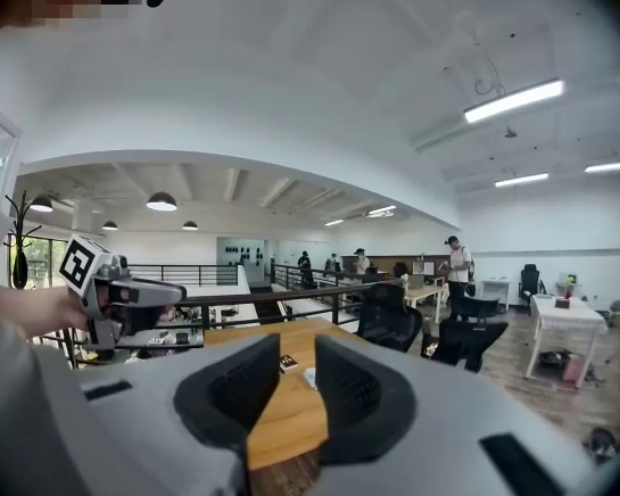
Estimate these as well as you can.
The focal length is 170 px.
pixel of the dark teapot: dark teapot not visible
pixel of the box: 287,363
